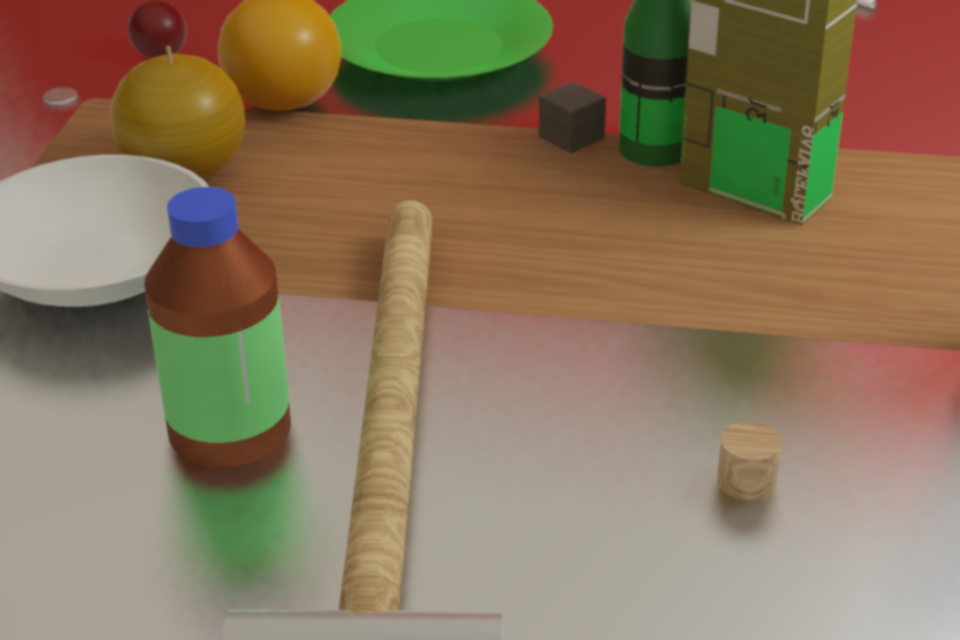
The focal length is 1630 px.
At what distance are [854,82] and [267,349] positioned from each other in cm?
51.3

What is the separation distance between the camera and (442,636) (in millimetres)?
640

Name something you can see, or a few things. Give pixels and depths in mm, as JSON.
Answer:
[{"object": "bowl", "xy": [86, 227], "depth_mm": 933}, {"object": "bottle", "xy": [217, 335], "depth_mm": 722}]

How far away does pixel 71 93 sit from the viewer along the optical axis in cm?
107.6

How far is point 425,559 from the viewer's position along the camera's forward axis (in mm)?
712

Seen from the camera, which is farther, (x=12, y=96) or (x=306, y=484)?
(x=12, y=96)

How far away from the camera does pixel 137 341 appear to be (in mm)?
849

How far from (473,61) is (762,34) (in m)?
0.269

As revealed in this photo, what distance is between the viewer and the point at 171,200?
0.719 metres

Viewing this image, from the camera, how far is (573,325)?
2.807 ft

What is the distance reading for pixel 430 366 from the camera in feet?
2.715

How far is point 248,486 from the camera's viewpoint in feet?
2.471

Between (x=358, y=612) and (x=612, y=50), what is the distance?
0.580 meters

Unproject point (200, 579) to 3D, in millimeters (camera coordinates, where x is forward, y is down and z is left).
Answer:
(703, 112, 121)

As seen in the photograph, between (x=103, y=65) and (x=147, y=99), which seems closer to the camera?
(x=147, y=99)

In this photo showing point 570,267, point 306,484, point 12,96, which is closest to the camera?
point 306,484

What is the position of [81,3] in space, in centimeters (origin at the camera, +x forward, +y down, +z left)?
(119.9, -23.3, 29.4)

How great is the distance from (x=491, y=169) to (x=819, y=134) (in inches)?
7.92
